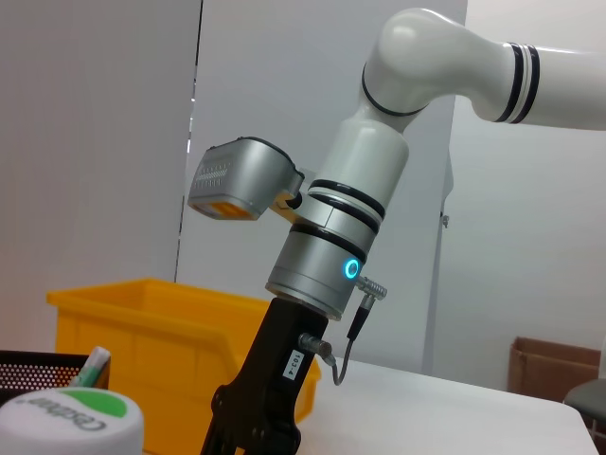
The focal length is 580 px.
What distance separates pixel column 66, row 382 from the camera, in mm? 383 mm
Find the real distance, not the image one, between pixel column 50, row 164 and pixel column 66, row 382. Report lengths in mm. 324 mm
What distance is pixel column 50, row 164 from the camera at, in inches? 24.9 in
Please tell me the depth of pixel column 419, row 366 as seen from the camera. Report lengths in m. 0.854 m
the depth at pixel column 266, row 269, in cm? 90.6 cm
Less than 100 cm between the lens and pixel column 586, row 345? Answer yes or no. no
